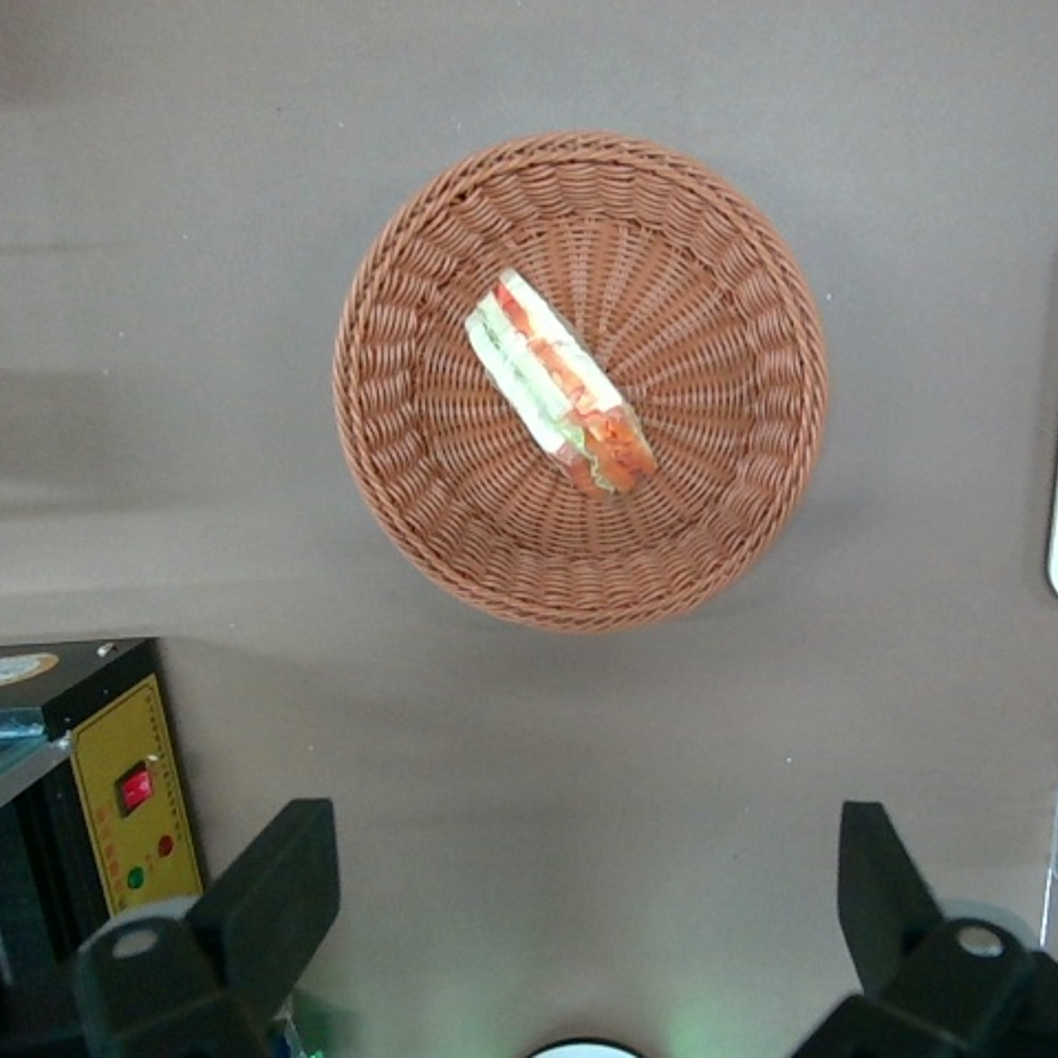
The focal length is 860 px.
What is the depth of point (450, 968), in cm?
67.0
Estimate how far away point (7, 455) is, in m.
0.568
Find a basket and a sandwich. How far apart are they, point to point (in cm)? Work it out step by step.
Basket: at (419, 530), depth: about 53.1 cm
Sandwich: at (560, 411), depth: about 44.4 cm
Difference across the image: about 11.5 cm
Depth difference = 53.1 - 44.4 = 8.7 cm
Distance = sqrt(difference across the image^2 + depth difference^2) = sqrt(11.5^2 + 8.7^2) = 14.4 cm
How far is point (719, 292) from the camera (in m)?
0.535
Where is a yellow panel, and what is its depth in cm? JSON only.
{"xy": [102, 772], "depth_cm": 52.8}
